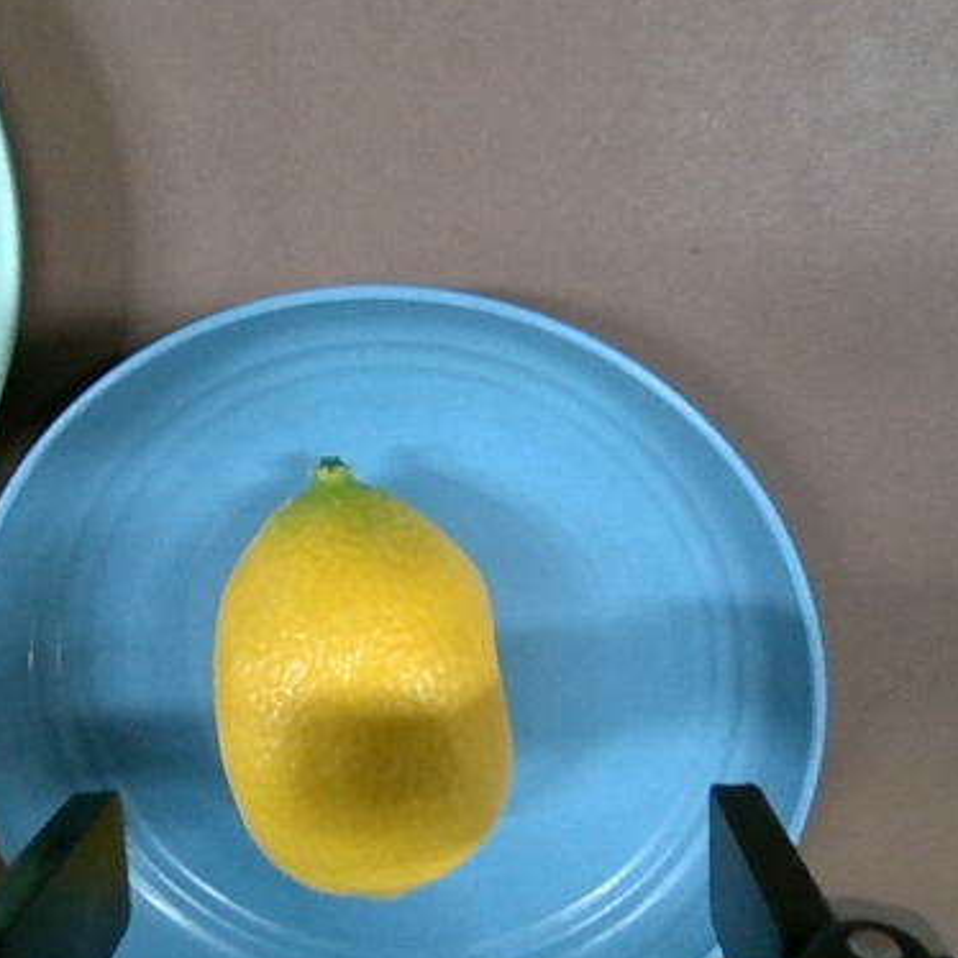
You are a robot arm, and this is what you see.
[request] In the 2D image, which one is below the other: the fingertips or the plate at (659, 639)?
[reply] The fingertips.
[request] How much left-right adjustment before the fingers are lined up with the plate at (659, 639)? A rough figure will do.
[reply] 0.05 m right.
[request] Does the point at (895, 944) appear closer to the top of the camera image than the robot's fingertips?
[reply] No.
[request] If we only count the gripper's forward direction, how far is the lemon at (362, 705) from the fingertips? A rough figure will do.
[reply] 0.02 m.
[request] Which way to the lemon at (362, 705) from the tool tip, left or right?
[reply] Left.
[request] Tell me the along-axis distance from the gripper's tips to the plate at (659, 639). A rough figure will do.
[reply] 0.07 m.
